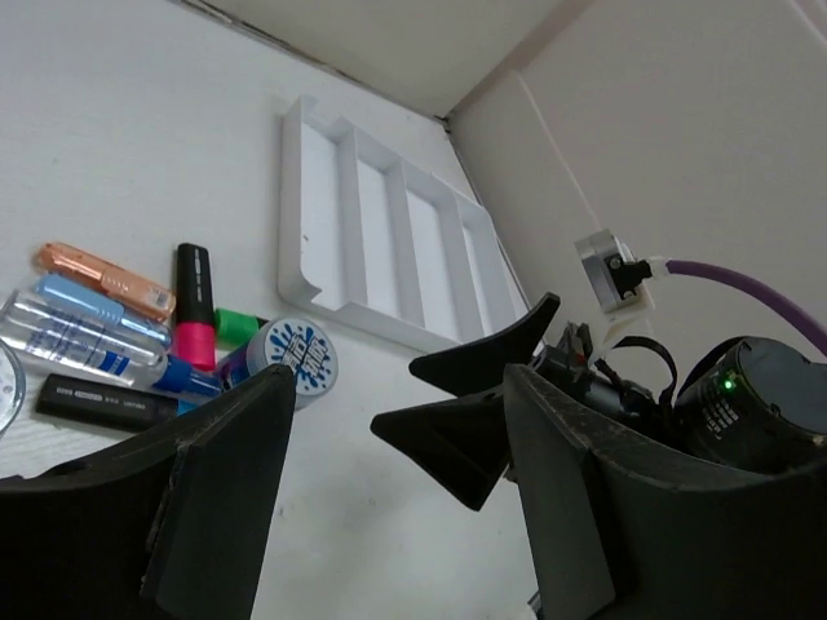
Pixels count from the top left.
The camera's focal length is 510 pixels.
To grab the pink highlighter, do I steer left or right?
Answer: left
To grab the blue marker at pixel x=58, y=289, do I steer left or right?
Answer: left
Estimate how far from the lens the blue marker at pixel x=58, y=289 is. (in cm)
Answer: 30.5 centimetres
